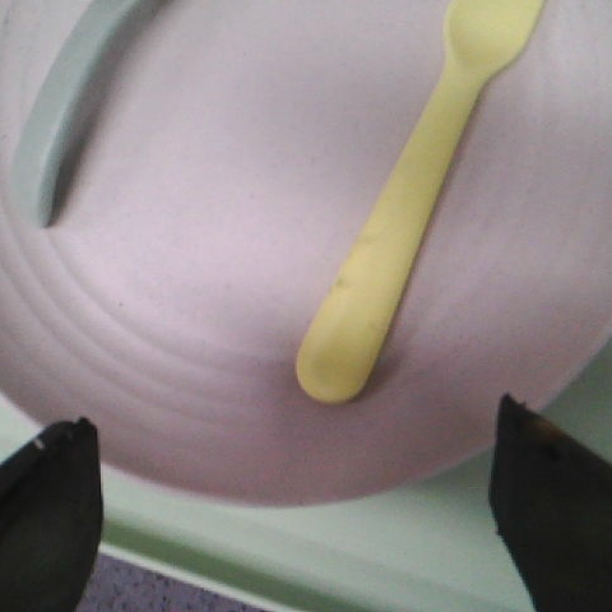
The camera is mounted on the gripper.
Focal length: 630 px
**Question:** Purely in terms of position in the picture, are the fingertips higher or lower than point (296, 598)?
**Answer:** higher

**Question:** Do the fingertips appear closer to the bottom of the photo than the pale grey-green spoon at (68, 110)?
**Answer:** yes

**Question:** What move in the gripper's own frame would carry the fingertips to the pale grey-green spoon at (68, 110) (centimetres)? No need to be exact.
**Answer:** left by 7; up by 5; forward by 11

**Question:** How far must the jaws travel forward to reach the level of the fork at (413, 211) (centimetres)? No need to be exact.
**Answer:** 9

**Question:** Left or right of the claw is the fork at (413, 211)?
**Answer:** right

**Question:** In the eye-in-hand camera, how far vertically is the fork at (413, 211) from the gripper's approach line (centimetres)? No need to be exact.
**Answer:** up by 3

